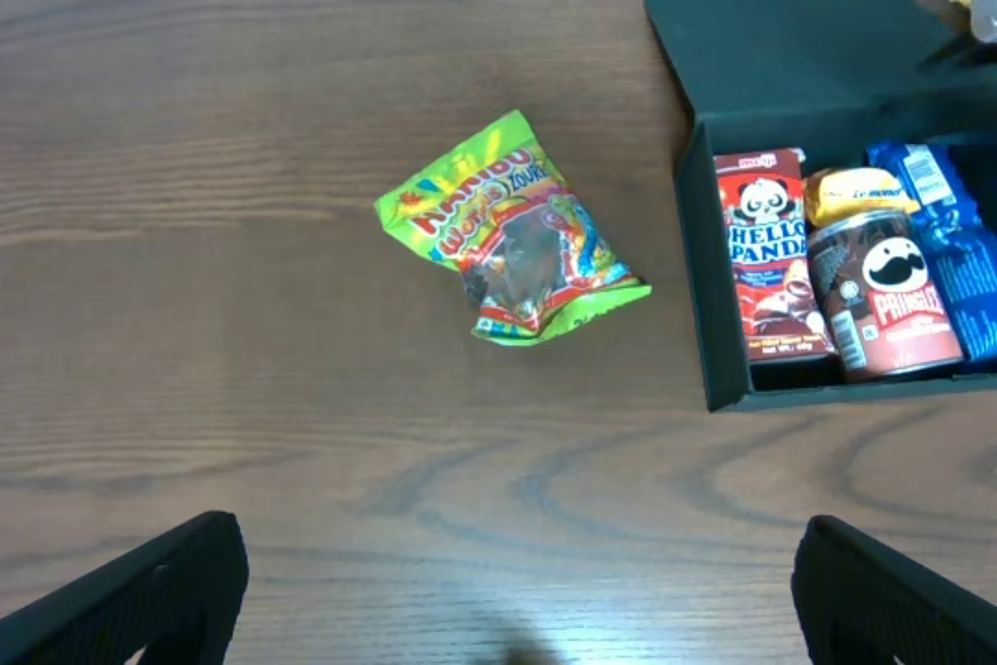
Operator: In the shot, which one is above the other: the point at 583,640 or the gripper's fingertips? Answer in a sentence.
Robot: The gripper's fingertips appear above the point at 583,640 in the shot.
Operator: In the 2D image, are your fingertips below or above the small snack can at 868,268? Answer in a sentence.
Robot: In the 2D image, the fingertips are below the small snack can at 868,268.
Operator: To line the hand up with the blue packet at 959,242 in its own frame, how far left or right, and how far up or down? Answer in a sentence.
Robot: To line the gripper up with the blue packet at 959,242 in its own frame, it should move 28.7 cm right and 4.4 cm down.
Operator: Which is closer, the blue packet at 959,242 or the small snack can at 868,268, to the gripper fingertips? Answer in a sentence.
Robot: The small snack can — that one's closer.
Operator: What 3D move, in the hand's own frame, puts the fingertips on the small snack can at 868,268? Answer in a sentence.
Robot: The gripper should go 21.8 cm right, 5.3 cm down and 27.4 cm forward.
